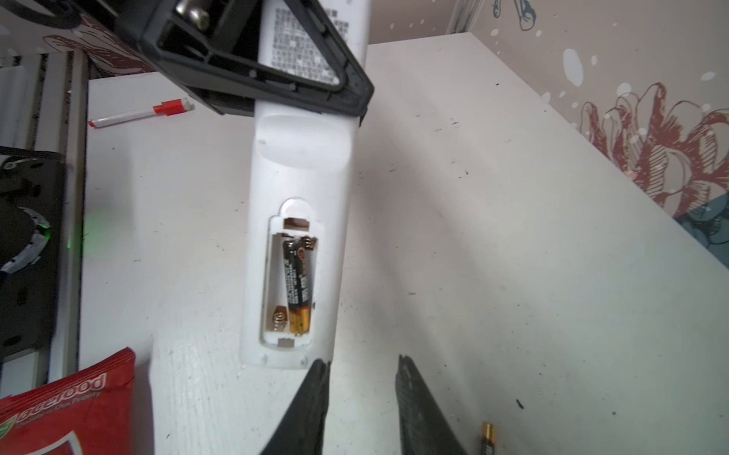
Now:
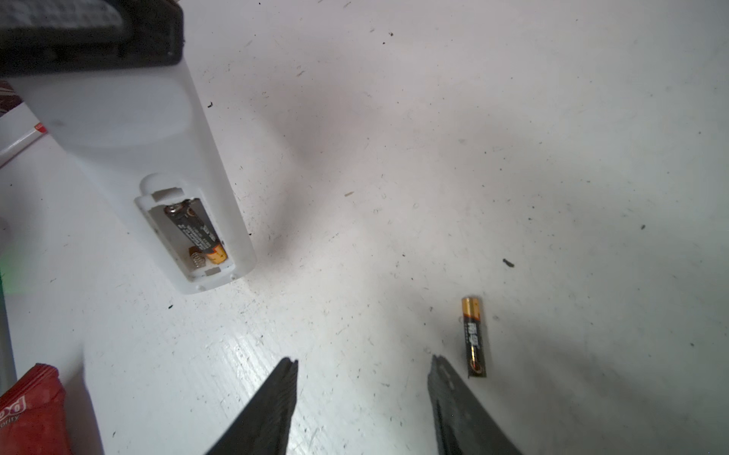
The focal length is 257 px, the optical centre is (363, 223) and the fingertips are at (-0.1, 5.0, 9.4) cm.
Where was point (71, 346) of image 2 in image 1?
[143, 333]
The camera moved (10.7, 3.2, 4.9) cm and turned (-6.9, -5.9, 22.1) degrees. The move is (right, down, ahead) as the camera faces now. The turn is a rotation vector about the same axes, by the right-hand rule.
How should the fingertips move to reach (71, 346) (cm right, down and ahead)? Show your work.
Match in image 1: (143, 333)
Lens distortion: small
With the camera's turn undone = (143, 333) rotated by (6.9, 5.9, -22.1) degrees = (239, 353)
Shift in x = 239 − 71 = 168 px
Pixels from centre = 239 − 363 = -124 px
Depth = (focal length × move right − pixels from centre × move ahead) / shift = (257 × 10.7 − (-124) × 4.9) / 168 = (2749.9 − (-607.6)) / 168 = 3357.5 / 168 = 20.0 cm
Right of the camera ≈ -22.8 cm
Down from the camera ≈ 9.0 cm
Offset = (right, down, depth) − fingertips = (-22.8, 9.0, 20.0) − (-0.1, 5.0, 9.4) = (-22.7, 4.0, 10.6) cm
Would closing now pinch that exact spot? no
